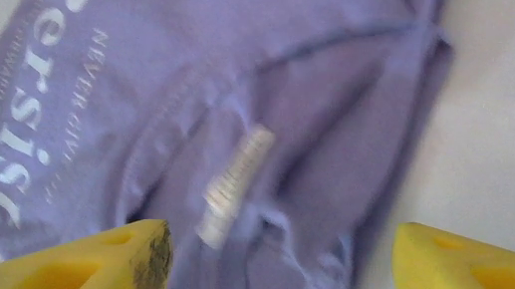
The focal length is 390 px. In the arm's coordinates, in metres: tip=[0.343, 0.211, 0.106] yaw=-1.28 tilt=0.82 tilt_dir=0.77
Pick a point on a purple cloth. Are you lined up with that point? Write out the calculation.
Purple cloth: pixel (271, 5)
Where the gripper would land, going straight down: (365, 221)
Offset right in the picture ~ -0.040 m
Offset up in the picture ~ 0.102 m
Picture right, in the arm's axes = (cos(yaw), sin(yaw)) = (cos(-1.28), sin(-1.28)) = (0.287, -0.958)
Picture up, in the arm's axes = (-sin(yaw), cos(yaw)) = (0.958, 0.287)
Move = offset right * picture right + offset up * picture up = -0.040 * (0.287, -0.958) + 0.102 * (0.958, 0.287) = (0.086, 0.068) m
Goal = tip + move = (0.343, 0.211) + (0.086, 0.068) = (0.429, 0.279) m
Length of the move = sqrt(0.086**2 + 0.068**2) = 0.110 m
Lined up (within 0.02 m)? 0.110 >= 0.02, so no
